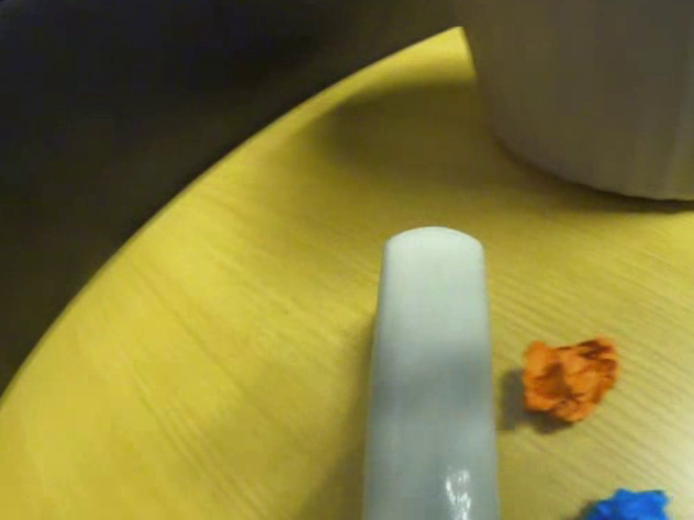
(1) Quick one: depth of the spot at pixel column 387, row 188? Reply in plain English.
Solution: In camera coordinates, the spot at pixel column 387, row 188 has a depth of 24.1 cm.
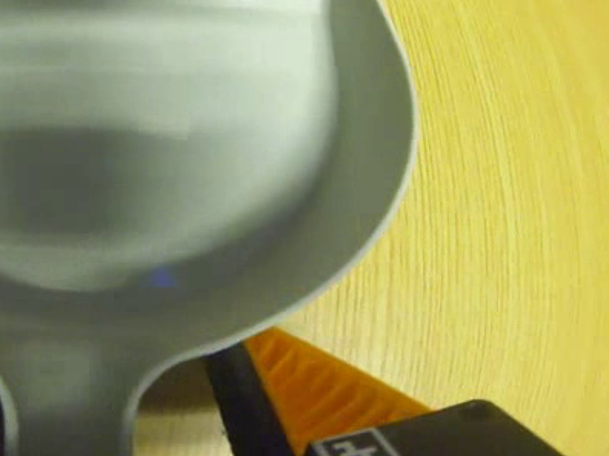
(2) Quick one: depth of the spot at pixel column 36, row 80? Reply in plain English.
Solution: In camera coordinates, the spot at pixel column 36, row 80 has a depth of 14.4 cm.
